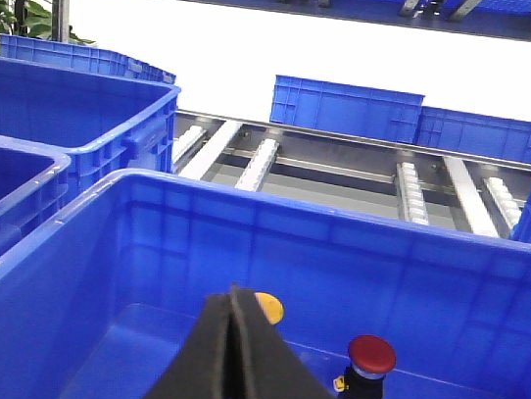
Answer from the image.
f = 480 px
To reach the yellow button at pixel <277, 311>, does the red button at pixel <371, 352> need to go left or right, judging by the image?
Left.
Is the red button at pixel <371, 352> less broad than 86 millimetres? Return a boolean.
True
